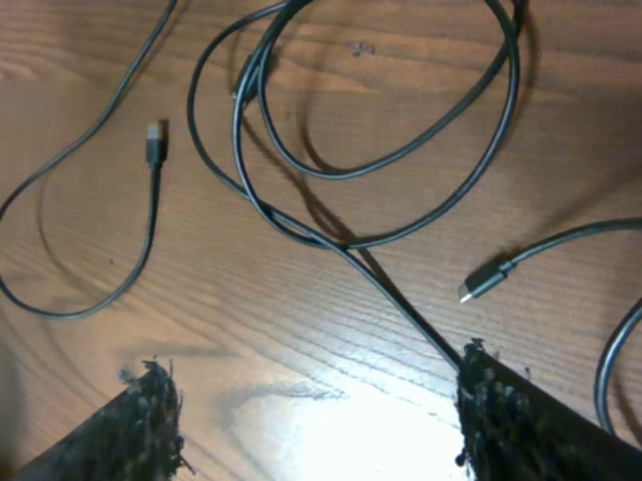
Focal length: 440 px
Query: Now determine: point column 46, row 278 or point column 361, row 174, which is farther from the camera?
Result: Point column 46, row 278 is farther.
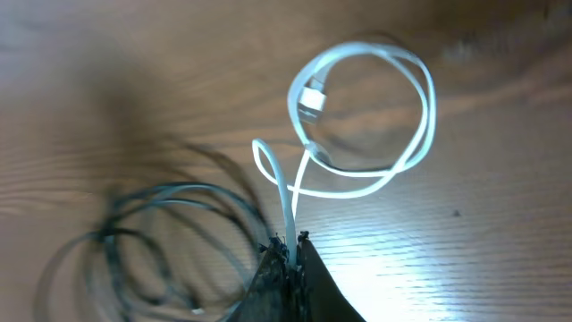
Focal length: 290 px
Query: Now determine: point column 161, row 120 or point column 63, row 176, which is farther from the camera?
Result: Point column 63, row 176 is farther.
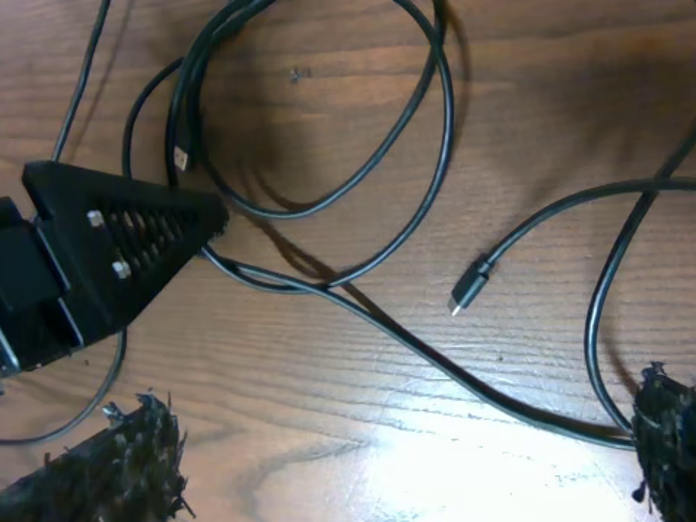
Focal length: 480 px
Query: Now determine: point column 210, row 274 or point column 650, row 500, which is farther from the camera?
Result: Point column 210, row 274 is farther.
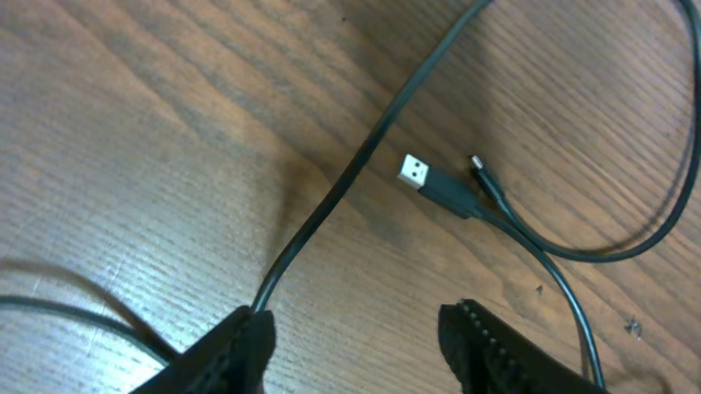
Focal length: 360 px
Query: Now determine: point column 348, row 378 or point column 597, row 263, which is farther from the camera?
Result: Point column 597, row 263 is farther.
